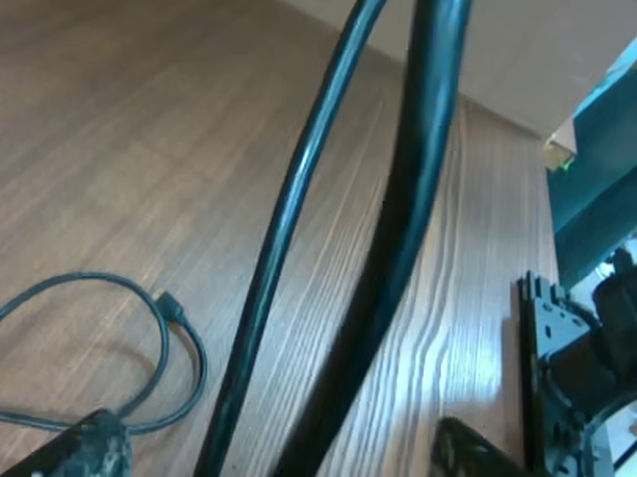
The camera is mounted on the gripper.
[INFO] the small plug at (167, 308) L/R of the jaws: left
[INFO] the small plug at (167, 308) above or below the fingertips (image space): above
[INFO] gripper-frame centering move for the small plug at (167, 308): left 9.2 centimetres; down 14.0 centimetres
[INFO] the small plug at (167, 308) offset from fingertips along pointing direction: 27.3 centimetres
